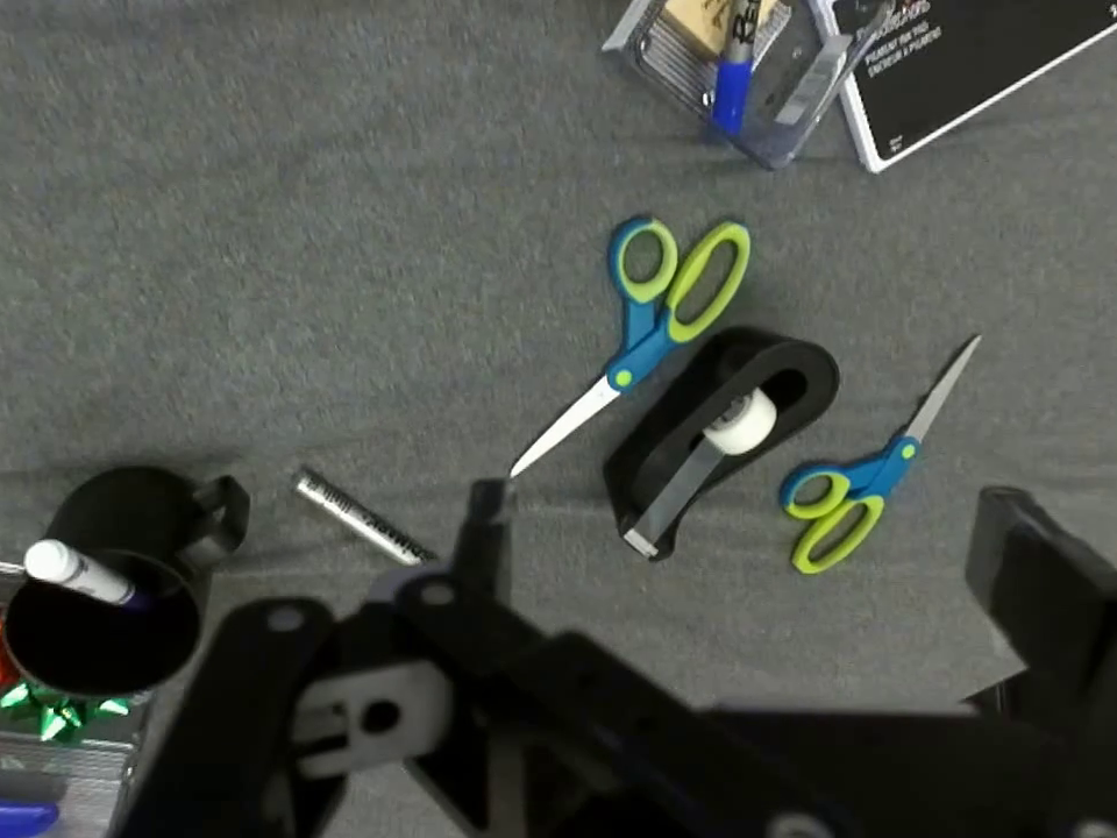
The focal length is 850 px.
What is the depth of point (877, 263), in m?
0.556
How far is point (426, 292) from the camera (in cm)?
47.9
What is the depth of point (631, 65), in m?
0.458
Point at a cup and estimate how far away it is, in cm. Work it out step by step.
Pixel: (100, 639)
Edge pixels: (71, 695), (167, 469)
Size in pixels = √((167 − 71)² + (695 − 469)²) = 246 px
Actual size ≈ 12.0 cm
Depth = focal length × actual size ÷ size in pixels = 850 × 12.0 ÷ 246 = 41.5 cm
